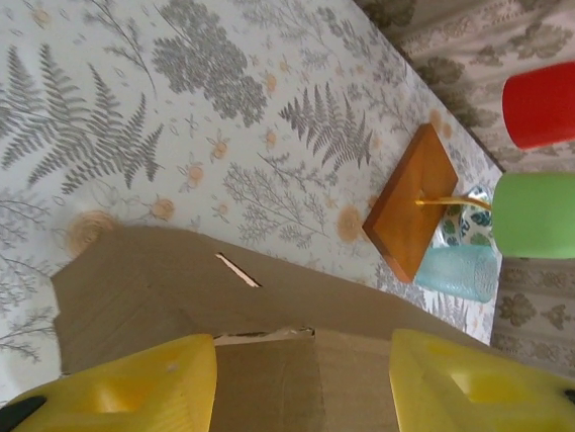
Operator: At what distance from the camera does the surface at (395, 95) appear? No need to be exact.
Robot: 55 cm
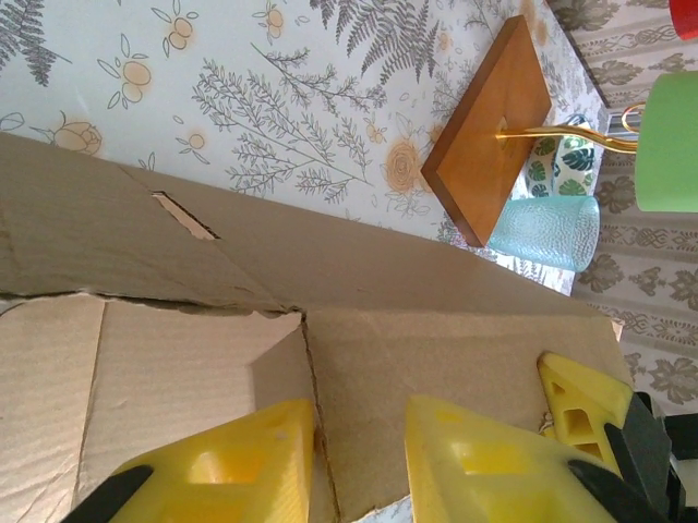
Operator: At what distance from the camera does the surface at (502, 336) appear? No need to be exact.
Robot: 17 cm
